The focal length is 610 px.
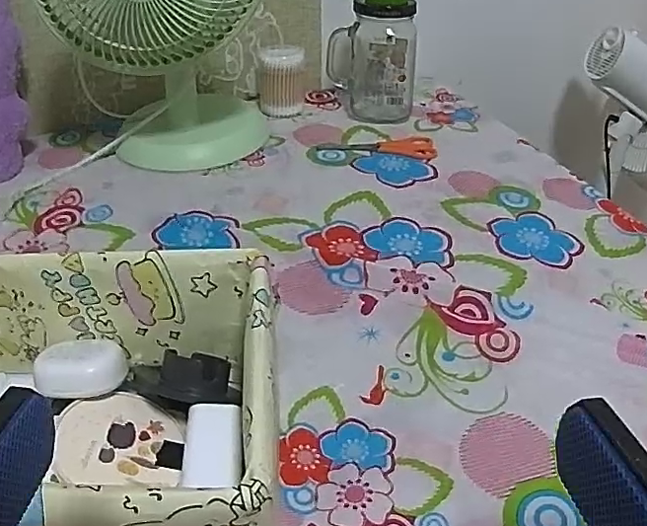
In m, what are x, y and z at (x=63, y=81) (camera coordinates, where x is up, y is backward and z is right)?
(0.215, -0.656, -0.312)

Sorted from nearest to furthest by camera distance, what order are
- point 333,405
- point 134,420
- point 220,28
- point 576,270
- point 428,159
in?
point 134,420 < point 333,405 < point 576,270 < point 220,28 < point 428,159

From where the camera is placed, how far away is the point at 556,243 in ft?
1.620

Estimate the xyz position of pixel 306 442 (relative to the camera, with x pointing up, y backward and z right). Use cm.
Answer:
(-10.2, -33.4, -0.9)

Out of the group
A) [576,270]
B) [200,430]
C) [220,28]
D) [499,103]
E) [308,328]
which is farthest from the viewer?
[499,103]

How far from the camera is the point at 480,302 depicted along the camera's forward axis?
16.94 inches

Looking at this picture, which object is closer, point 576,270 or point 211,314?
point 211,314

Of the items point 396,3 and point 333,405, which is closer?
point 333,405

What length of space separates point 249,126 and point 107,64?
0.177 m

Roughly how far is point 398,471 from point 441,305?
150 millimetres

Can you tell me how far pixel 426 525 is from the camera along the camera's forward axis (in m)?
0.289

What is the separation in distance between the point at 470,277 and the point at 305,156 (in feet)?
0.796

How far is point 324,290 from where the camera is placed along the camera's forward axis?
0.443m

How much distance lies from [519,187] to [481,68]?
37.7 centimetres

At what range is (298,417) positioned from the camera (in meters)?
0.349

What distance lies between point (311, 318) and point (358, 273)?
0.198 feet

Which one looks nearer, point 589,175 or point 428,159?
point 428,159

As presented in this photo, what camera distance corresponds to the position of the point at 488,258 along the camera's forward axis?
0.476 metres

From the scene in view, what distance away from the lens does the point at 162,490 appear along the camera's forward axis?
0.195 meters

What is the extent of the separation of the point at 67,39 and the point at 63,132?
0.209 metres

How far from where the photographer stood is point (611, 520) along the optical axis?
89 mm

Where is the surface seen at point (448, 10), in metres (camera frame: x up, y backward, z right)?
(0.356, -0.797, 0.181)

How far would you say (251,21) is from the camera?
2.323 feet
